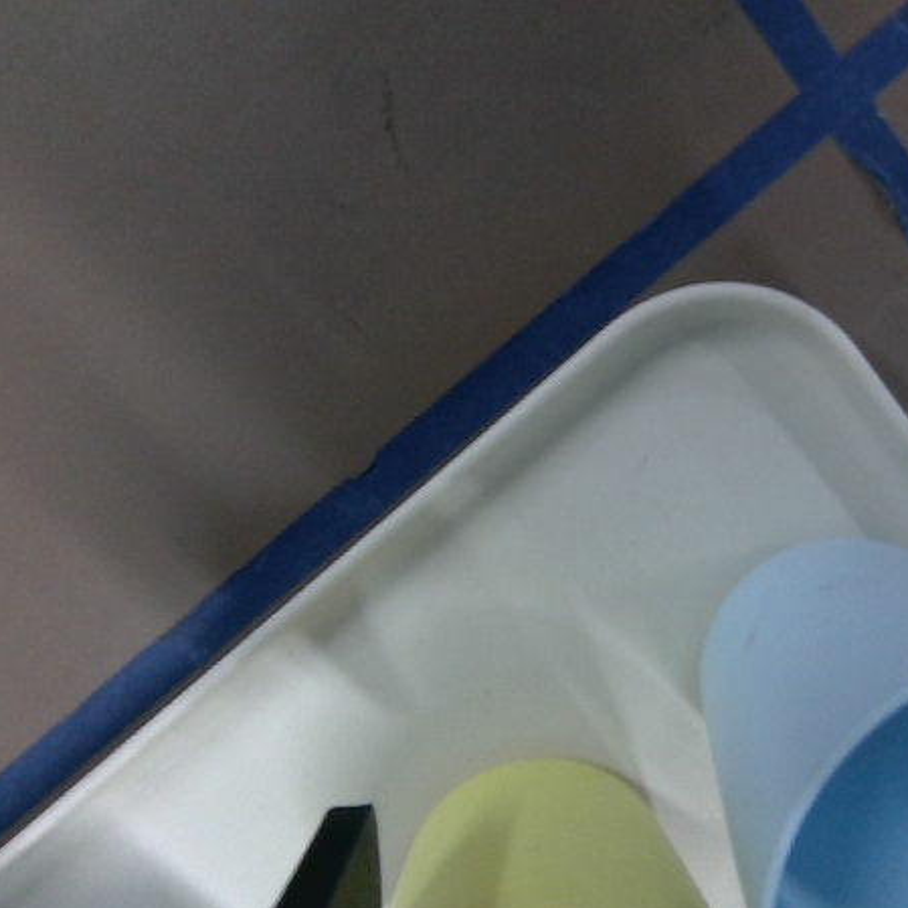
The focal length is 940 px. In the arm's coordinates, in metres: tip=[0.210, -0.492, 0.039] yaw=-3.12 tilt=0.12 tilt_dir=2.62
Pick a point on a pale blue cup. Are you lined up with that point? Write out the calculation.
Pale blue cup: pixel (884, 680)
Where the gripper would land: (654, 823)
Gap right in the image: about 0.025 m
Gap up in the image: about 0.037 m
Image right, in the arm's axes = (cos(yaw), sin(yaw)) = (cos(-3.12), sin(-3.12)) = (-1.000, -0.022)
Image up, in the arm's axes = (-sin(yaw), cos(yaw)) = (0.022, -1.000)
Move = gap right * image right + gap up * image up = 0.025 * (-1.000, -0.022) + 0.037 * (0.022, -1.000) = (-0.024, -0.038) m
New position = tip + move = (0.210, -0.492) + (-0.024, -0.038) = (0.186, -0.530) m
Length of the move = sqrt((-0.024)^2 + (-0.038)^2) = 0.045 m
Lined up (within 0.02 m)? 0.045 >= 0.02, so no
